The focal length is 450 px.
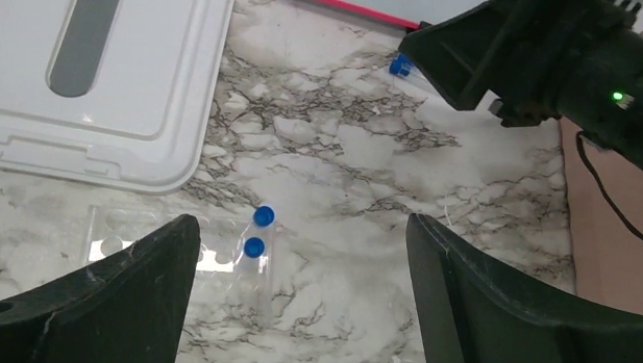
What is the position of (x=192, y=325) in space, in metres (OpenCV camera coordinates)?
(-0.097, 0.108, 0.342)

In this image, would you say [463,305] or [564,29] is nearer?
[463,305]

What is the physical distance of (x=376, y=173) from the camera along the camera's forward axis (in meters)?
0.41

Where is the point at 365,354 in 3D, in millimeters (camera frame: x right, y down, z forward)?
(35, 139, 366)

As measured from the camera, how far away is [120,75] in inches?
14.32

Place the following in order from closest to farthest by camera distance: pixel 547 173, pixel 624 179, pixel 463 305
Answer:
pixel 463 305 → pixel 624 179 → pixel 547 173

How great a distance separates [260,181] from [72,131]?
14.9cm

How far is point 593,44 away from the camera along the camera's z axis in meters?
0.24

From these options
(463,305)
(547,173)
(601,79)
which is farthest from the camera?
(547,173)

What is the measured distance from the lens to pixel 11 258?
1.066 ft

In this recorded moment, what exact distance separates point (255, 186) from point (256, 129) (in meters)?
0.05

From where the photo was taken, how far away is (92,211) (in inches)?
13.63

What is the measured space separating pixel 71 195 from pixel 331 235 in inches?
8.17

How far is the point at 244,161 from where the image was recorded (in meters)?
0.39

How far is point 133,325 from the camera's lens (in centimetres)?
9.6

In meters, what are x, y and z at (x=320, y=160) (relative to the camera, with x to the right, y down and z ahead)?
(-0.001, -0.019, 0.403)

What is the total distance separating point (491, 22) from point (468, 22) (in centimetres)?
1.5

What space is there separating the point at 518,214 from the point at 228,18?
0.33m

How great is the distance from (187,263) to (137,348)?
0.04 m

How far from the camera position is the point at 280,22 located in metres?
0.43

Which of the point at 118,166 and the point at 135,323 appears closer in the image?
the point at 135,323

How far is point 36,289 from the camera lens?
0.09 meters

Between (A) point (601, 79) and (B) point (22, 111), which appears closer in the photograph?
(A) point (601, 79)
